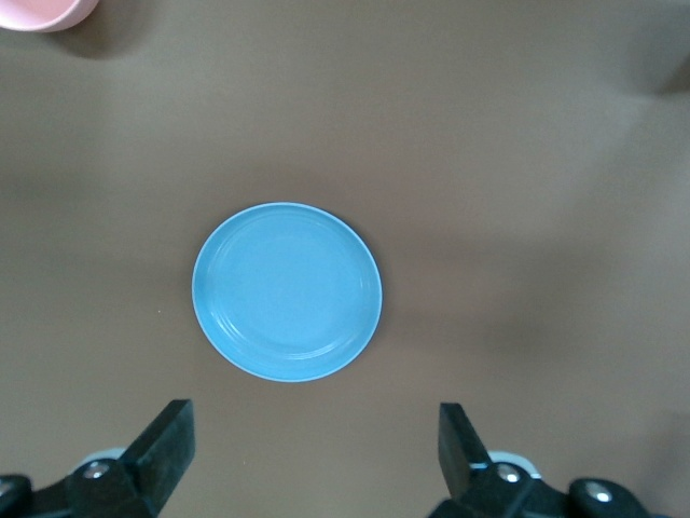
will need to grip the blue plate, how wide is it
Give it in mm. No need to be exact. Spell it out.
two hundred millimetres
